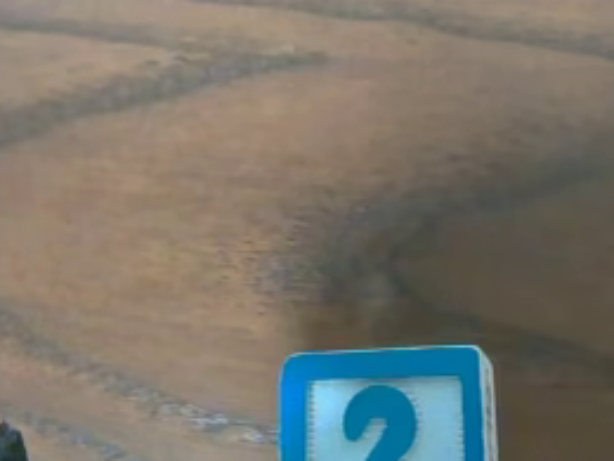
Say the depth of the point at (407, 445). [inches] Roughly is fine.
4 in
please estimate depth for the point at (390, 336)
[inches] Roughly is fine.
6 in
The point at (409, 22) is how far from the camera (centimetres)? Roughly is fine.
16 cm
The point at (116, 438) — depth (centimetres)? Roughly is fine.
15 cm
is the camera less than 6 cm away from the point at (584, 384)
No
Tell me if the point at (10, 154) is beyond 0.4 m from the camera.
No
